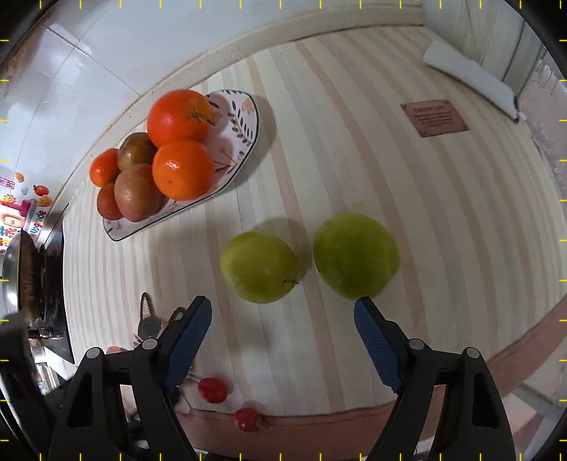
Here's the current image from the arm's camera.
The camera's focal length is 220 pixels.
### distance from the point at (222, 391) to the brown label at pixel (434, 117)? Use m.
0.358 m

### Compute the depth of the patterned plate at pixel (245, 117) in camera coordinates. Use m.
0.213 m

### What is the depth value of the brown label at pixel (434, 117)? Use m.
0.166 m

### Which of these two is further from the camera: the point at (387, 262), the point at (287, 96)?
the point at (287, 96)

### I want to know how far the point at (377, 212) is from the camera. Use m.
0.173 m

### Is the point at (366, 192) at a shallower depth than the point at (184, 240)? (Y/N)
Y

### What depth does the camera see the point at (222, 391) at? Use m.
0.172 m

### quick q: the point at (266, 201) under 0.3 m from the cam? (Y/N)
Y

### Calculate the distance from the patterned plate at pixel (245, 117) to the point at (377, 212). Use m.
0.170 m

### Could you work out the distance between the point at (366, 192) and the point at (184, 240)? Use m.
0.193 m

